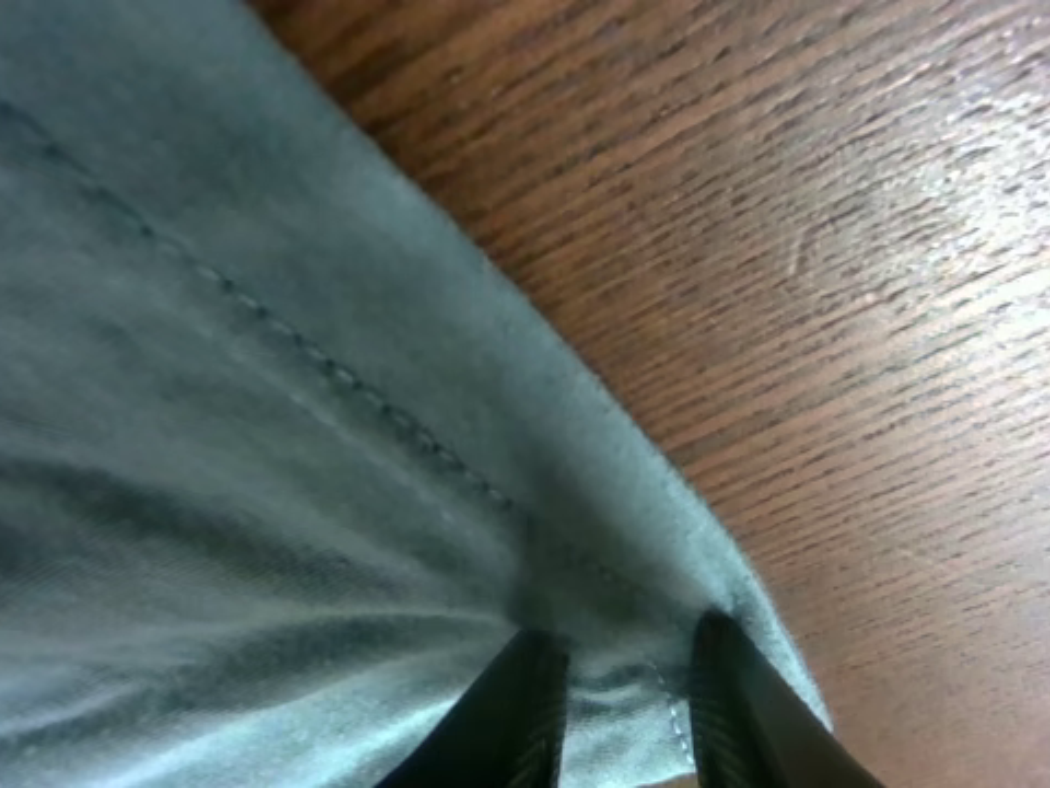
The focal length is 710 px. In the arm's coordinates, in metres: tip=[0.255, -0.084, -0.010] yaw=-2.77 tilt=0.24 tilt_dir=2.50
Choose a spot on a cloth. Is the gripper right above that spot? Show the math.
Cloth: at (298, 473)
Spot straight below the gripper: (624, 652)
Offset right in the image ~ -0.033 m
Offset up in the image ~ 0.034 m
Image right, in the arm's axes = (cos(yaw), sin(yaw)) = (cos(-2.77), sin(-2.77)) = (-0.932, -0.363)
Image up, in the arm's axes = (-sin(yaw), cos(yaw)) = (0.363, -0.932)
Move = offset right * image right + offset up * image up = -0.033 * (-0.932, -0.363) + 0.034 * (0.363, -0.932) = (0.043, -0.020) m
Goal = tip + move = (0.255, -0.084) + (0.043, -0.020) = (0.298, -0.104) m
Distance to move = sqrt(0.043**2 + (-0.020)**2) = 0.047 m
Lined up (within 0.02 m)? 0.047 >= 0.02, so no
